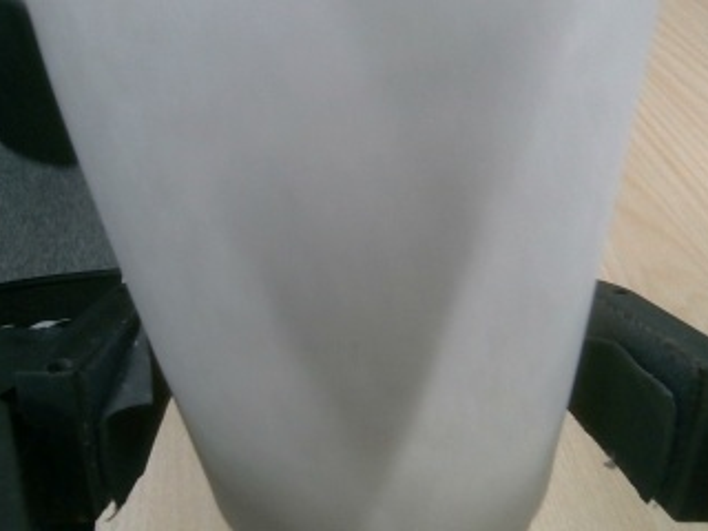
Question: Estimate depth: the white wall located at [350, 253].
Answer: The white wall located at [350, 253] is at a depth of 0.049 metres.

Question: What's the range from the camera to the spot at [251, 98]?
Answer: The photo places the spot at [251, 98] at a depth of 0.042 metres.

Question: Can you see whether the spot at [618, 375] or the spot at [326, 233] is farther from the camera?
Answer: Seen from the camera, of the spot at [618, 375] and the spot at [326, 233] the further one is the spot at [618, 375].

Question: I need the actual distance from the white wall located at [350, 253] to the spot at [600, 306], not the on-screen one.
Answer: Measured in 3D, the distance from the white wall located at [350, 253] to the spot at [600, 306] is 0.056 metres.

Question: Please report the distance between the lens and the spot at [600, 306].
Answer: The spot at [600, 306] sits 0.085 metres from the camera.

